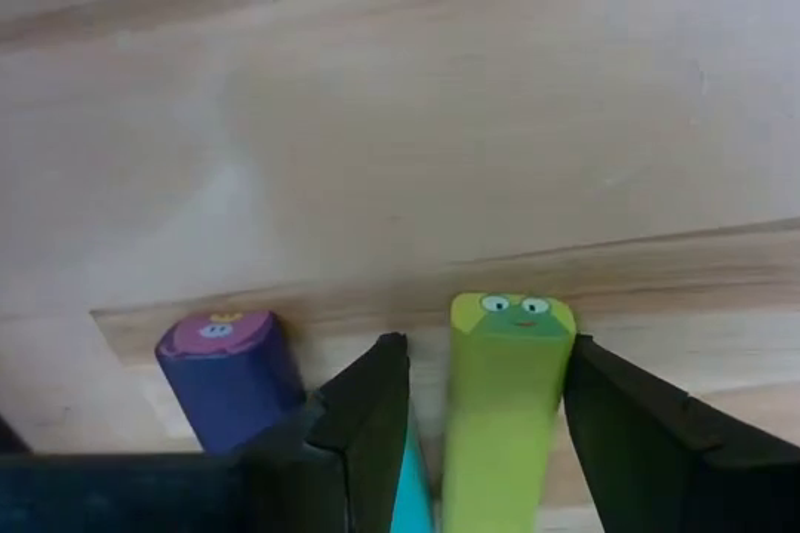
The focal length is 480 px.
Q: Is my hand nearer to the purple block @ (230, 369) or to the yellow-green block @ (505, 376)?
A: The nearer one: the yellow-green block.
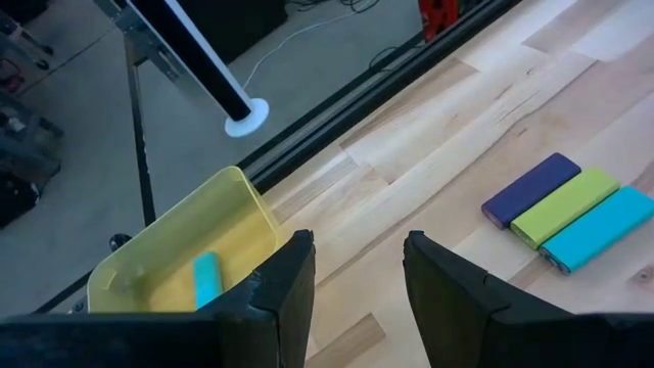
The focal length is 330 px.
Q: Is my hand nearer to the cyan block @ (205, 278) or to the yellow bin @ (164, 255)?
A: The nearer one: the cyan block.
